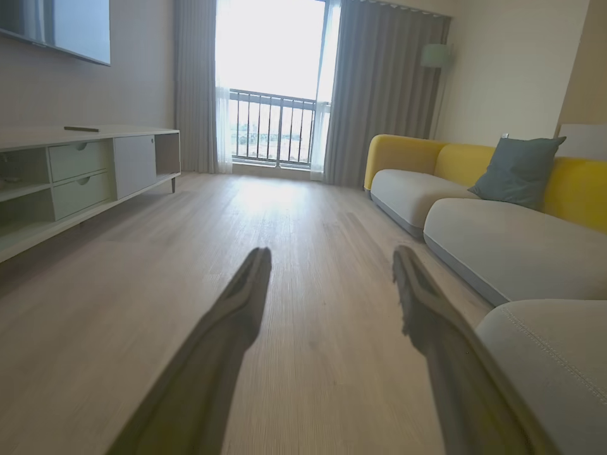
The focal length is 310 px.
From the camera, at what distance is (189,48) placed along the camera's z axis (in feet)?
10.05

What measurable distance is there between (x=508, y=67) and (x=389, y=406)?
266.1 cm

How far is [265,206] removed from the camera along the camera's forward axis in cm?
240.8

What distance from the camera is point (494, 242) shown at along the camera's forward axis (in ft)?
3.80

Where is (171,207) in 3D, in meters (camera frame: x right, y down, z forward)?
(-0.871, -0.134, 2.171)

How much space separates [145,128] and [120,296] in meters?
1.37

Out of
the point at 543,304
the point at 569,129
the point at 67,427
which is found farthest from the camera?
the point at 569,129

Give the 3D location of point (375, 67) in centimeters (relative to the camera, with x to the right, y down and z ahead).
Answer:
(76.4, -172.0, 321.0)

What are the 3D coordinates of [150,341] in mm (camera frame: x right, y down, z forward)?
(-437, 327, 946)

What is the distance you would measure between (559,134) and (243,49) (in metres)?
3.04

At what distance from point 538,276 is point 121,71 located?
266.6 cm

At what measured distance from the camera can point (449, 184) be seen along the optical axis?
2.03 metres

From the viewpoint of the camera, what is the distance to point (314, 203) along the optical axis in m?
2.61

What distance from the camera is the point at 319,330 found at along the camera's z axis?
1031mm

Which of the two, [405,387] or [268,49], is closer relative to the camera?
[405,387]

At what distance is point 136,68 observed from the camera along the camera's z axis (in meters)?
2.38

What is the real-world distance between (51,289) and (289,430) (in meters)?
0.98

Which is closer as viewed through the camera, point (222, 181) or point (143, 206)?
point (143, 206)

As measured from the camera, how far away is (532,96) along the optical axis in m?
1.98

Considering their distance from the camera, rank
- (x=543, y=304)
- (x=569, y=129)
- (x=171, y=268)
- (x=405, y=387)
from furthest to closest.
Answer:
(x=569, y=129)
(x=171, y=268)
(x=405, y=387)
(x=543, y=304)

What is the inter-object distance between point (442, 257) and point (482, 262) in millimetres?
335

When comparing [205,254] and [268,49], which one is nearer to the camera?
[205,254]

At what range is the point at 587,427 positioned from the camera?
1.255ft
